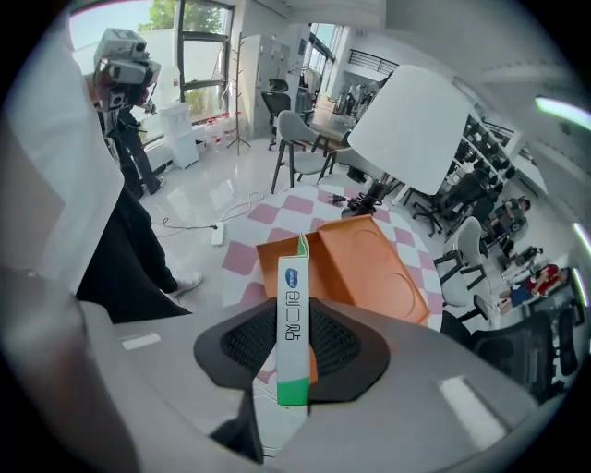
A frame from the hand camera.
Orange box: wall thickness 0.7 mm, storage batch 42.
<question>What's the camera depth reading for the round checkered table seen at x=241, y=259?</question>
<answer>278 mm</answer>
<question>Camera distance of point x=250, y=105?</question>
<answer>1862 mm</answer>
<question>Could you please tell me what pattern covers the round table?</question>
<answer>Pink and white checks</answer>
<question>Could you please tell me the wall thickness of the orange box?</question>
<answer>The wall thickness of the orange box is 0.7 mm.</answer>
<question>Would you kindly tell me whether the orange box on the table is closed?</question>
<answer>No, the orange box is open.</answer>
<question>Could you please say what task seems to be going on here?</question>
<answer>The gripper seems to be moving a slim white and green box at the open orange box on the table.</answer>
